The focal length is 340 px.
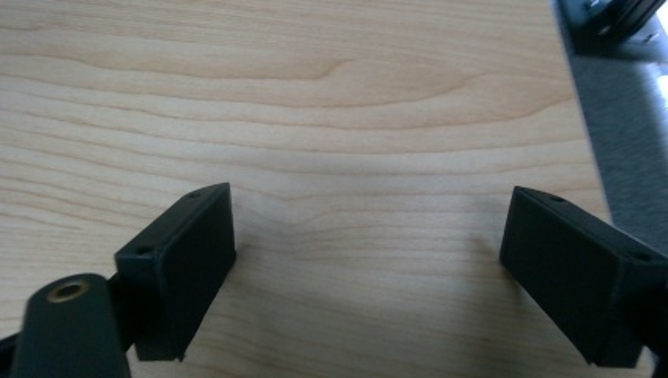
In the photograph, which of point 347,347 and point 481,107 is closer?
point 347,347

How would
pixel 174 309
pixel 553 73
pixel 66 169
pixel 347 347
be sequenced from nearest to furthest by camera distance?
pixel 174 309 < pixel 347 347 < pixel 66 169 < pixel 553 73

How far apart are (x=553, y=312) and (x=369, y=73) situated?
0.106 metres

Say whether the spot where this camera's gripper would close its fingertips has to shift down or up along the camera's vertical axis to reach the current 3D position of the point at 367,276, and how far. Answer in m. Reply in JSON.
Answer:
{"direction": "down", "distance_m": 0.020}

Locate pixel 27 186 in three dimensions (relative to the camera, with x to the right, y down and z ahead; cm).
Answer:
(-10.4, -0.1, 11.5)

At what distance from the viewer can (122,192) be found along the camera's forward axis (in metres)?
0.115

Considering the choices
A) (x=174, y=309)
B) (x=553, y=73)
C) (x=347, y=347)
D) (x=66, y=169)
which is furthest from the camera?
(x=553, y=73)

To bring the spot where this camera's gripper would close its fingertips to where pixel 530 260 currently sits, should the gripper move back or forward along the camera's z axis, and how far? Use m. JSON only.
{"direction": "back", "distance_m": 0.031}

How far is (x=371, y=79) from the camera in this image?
0.140m

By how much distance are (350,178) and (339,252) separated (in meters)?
0.027

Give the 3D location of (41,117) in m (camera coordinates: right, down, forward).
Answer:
(-0.111, -0.027, 0.129)

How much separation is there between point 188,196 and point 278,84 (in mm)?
72

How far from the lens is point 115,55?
0.144 metres

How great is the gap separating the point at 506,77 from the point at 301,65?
0.281 ft

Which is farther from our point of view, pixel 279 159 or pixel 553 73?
pixel 553 73

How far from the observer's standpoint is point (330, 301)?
100mm

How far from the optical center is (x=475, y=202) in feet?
0.381

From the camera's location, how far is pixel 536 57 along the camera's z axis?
148 mm

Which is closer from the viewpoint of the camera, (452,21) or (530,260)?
(530,260)

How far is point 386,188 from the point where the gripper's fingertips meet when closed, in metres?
0.013

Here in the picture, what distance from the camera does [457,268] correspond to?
0.106 m

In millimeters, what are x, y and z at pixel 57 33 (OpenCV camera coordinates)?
(-122, -68, 150)

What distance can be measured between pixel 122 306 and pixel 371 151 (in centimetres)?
8.9

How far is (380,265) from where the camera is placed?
0.347 ft

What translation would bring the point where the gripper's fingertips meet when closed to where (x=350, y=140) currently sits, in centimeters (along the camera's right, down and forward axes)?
(-0.3, -2.4, 1.4)

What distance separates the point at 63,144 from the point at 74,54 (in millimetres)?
48

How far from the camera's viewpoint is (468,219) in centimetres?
11.3
